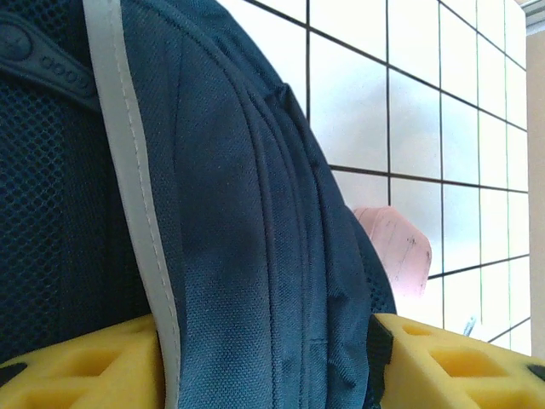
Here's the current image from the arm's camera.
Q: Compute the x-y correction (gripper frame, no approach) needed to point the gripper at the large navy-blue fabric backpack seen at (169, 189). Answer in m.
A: Shift 0.026 m left and 0.039 m up.
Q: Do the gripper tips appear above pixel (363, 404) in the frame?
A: Yes.
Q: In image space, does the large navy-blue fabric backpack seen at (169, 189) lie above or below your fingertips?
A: The large navy-blue fabric backpack seen at (169, 189) appears above the fingertips in the frame.
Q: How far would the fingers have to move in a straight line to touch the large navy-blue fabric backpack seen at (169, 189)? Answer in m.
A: Around 0.048 m, I'd say.
